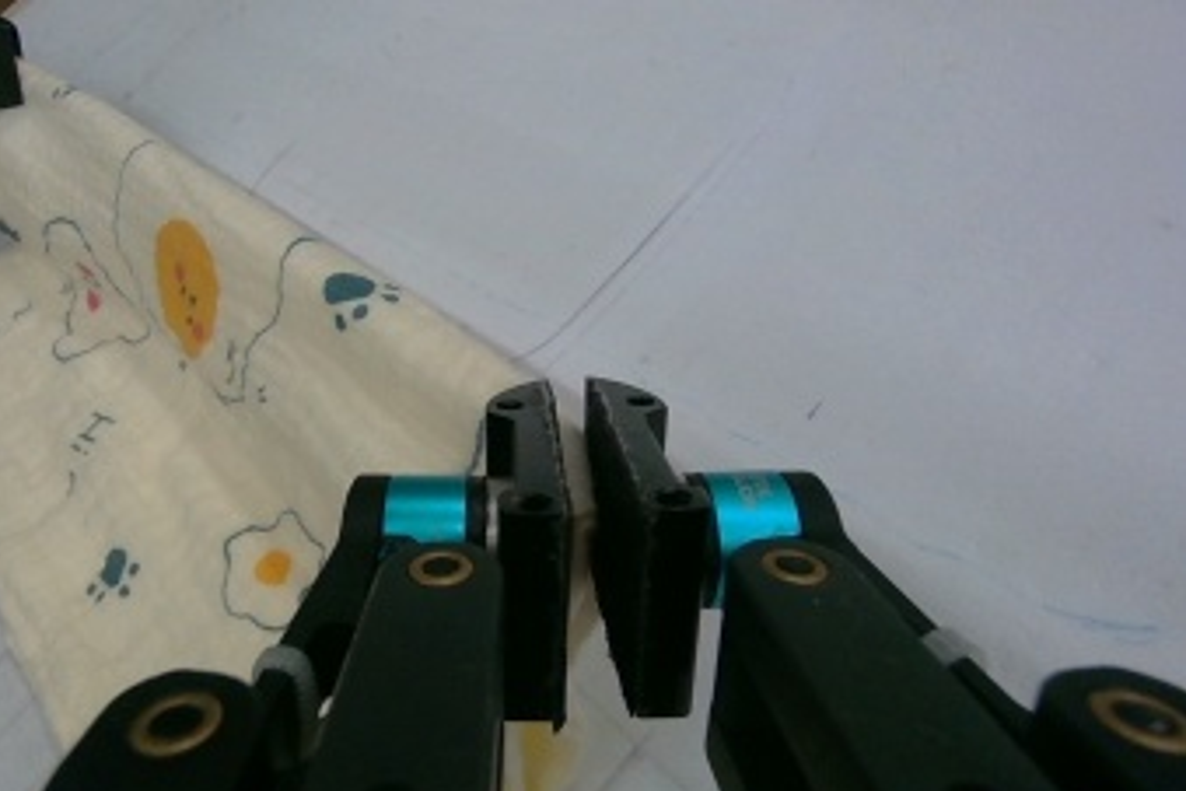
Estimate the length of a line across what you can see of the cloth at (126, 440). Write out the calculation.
Real span ≈ 13.2 cm
Edge pixels: (7, 634), (270, 208)
Span in the image = sqrt((270 - 7)^2 + (634 - 208)^2) = 501 px
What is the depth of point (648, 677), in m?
0.08
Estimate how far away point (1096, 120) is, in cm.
16.2
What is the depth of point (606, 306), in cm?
18.4
